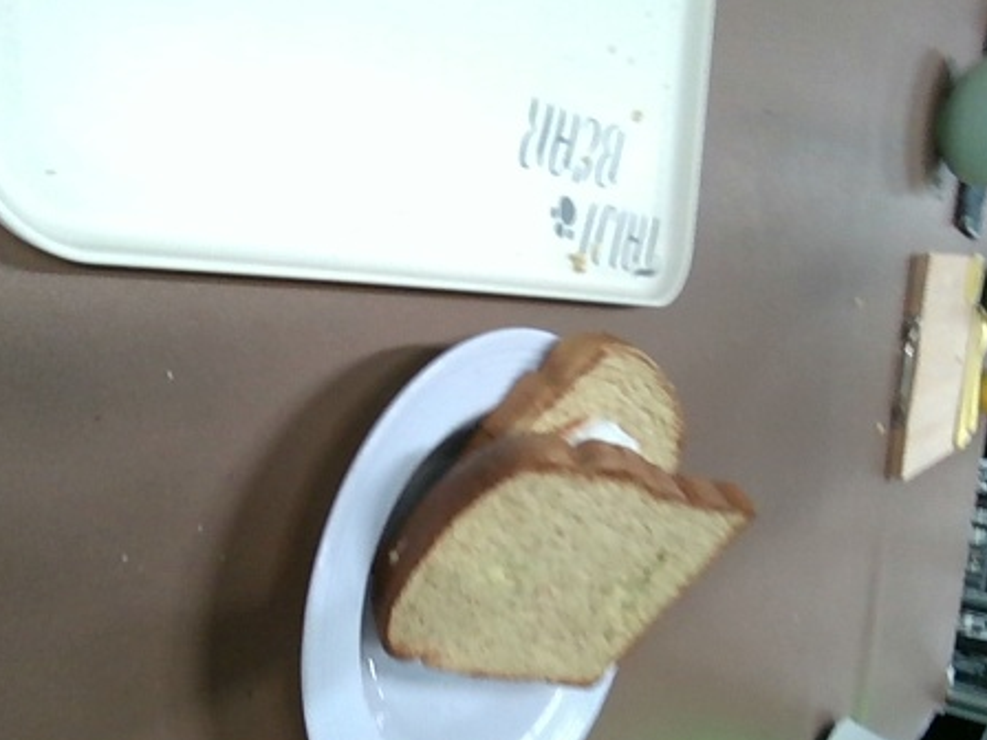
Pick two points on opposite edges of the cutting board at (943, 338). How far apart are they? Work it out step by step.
Physical size ≈ 24.1 cm
Endpoints: (929, 469), (953, 254)
Apparent size = √((953 - 929)² + (469 - 254)²) = 216 px
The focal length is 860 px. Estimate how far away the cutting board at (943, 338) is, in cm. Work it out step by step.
Distance = focal length · physical size / apparent size = 860 · 24.1 / 216 = 96.0 cm
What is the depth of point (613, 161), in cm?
41.8
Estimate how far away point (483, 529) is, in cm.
29.3
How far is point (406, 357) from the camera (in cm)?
33.5
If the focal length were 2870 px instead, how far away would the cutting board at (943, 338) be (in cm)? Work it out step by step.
Distance = focal length · physical size / apparent size = 2870 · 24.1 / 216 = 320.2 cm
